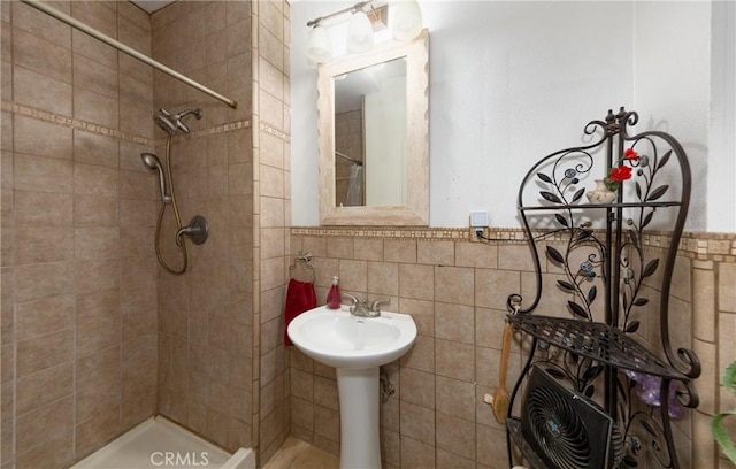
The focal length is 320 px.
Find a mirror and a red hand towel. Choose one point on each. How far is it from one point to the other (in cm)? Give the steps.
Mirror: pixel (375, 136), depth: about 132.8 cm
Red hand towel: pixel (298, 302), depth: about 138.9 cm
Gap in the image plane: about 78.9 cm
Depth gap = 138.9 - 132.8 = 6.1 cm
Straight-line distance = sqrt(gap in the image plane^2 + depth gap^2) = sqrt(78.9^2 + 6.1^2) = 79.1 cm
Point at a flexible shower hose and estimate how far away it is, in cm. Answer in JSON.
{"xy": [175, 215], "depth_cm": 151.4}
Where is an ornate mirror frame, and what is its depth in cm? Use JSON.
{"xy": [412, 136], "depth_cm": 124.3}
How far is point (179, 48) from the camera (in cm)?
150.0
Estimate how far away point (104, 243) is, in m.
1.437
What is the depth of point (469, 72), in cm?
118.3
